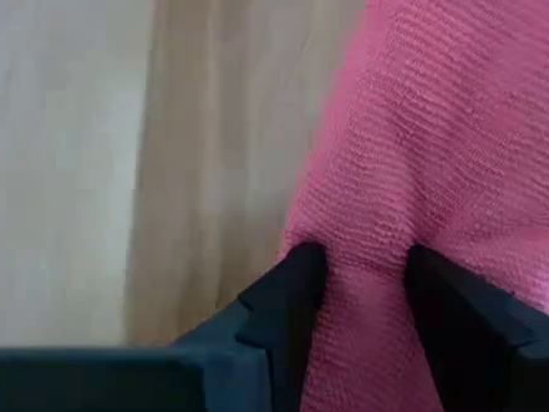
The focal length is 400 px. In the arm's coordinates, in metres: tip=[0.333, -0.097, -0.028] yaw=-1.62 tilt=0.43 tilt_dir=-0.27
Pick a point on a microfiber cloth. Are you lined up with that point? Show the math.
Microfiber cloth: pixel (487, 157)
Spot straight below the gripper: (365, 267)
Error right in the picture ≈ 0.025 m
Error up in the picture ≈ 0.027 m
Picture right, in the arm's axes = (cos(yaw), sin(yaw)) = (cos(-1.62), sin(-1.62)) = (-0.049, -0.999)
Picture up, in the arm's axes = (-sin(yaw), cos(yaw)) = (0.999, -0.049)
Move = error right × picture right + error up × picture up = 0.025 × (-0.049, -0.999) + 0.027 × (0.999, -0.049) = (0.026, -0.026) m
New position = tip + move = (0.333, -0.097) + (0.026, -0.026) = (0.359, -0.123) m
Distance to move = √(0.026² + (-0.026)²) = 0.037 m
Lined up (within 0.02 m)? 0.037 ≥ 0.02, so no
